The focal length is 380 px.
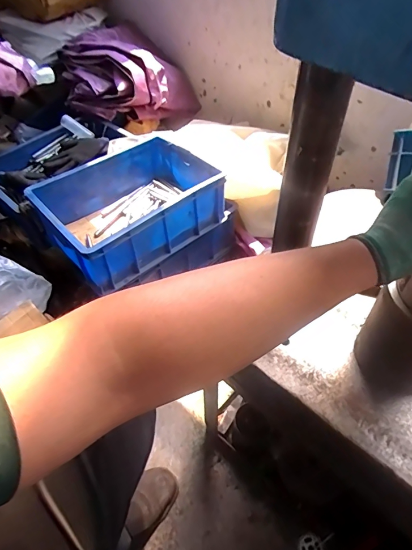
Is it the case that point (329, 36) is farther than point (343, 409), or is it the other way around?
point (343, 409)

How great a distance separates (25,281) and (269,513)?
71.0 cm

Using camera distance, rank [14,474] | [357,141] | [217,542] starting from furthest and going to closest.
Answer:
[357,141]
[217,542]
[14,474]

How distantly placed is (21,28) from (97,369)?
4.846ft

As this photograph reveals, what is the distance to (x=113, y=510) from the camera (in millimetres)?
495

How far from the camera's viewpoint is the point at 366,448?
47.6 cm

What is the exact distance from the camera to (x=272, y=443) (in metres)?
0.819

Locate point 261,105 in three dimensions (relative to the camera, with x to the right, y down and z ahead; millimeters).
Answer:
(173, -527, 1177)

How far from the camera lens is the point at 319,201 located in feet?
1.785

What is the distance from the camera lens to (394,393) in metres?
0.511

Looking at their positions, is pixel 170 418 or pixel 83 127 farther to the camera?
pixel 83 127

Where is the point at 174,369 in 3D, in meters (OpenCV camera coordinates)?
(-0.023, 0.071, 0.286)

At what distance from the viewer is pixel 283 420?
0.791 m

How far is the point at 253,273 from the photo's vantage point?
32.1 centimetres

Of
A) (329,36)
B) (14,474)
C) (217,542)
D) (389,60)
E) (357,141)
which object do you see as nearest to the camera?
(14,474)

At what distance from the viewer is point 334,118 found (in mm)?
451

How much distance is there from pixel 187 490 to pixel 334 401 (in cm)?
48.8

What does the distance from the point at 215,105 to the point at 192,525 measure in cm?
123.3

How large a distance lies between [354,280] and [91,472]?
38.7 centimetres

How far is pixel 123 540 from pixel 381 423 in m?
0.541

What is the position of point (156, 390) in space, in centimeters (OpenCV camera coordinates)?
(-3.8, 8.8, 29.1)

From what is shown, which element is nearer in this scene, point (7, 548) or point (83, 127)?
point (7, 548)

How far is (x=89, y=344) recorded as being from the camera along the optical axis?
0.849 feet
